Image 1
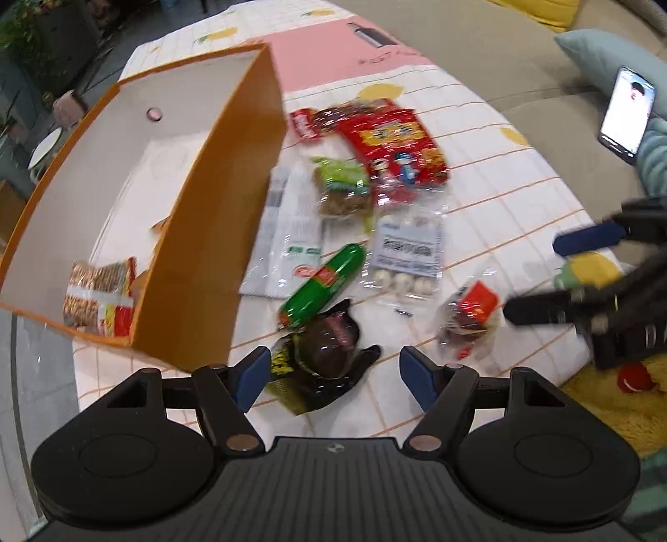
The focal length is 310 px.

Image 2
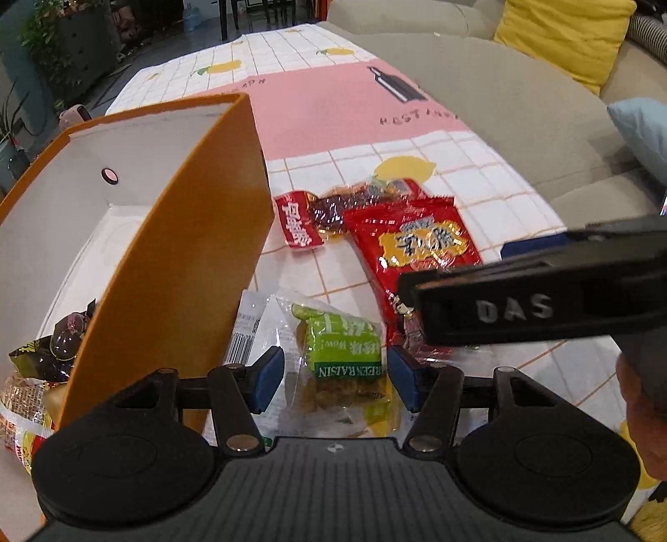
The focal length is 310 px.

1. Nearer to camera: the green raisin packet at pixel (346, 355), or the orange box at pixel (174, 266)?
orange box
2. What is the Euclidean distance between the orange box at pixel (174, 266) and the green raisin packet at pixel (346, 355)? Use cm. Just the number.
9.2
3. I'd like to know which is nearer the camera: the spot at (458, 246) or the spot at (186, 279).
spot at (186, 279)
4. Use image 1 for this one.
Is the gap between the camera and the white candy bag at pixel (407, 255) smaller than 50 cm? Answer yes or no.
yes
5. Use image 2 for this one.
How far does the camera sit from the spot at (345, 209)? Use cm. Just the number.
24.9
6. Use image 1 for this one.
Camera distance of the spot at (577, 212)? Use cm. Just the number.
26.5
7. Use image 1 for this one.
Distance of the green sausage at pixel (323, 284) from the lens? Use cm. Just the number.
22.5
